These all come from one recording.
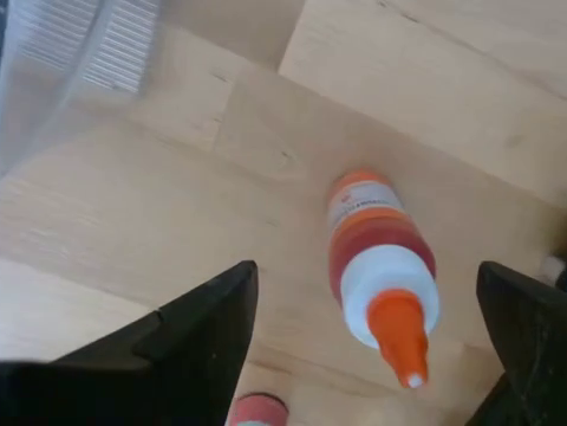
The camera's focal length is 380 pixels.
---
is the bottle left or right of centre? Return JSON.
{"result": "right"}

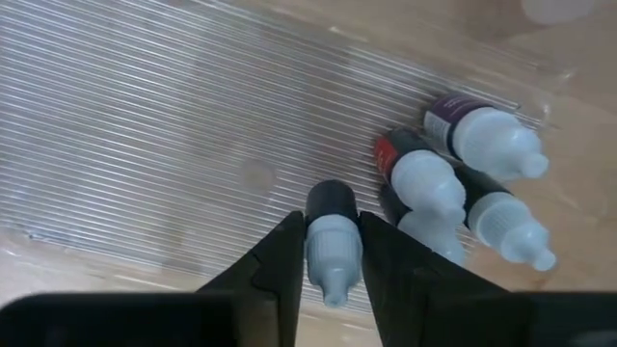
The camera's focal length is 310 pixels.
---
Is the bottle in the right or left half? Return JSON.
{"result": "right"}

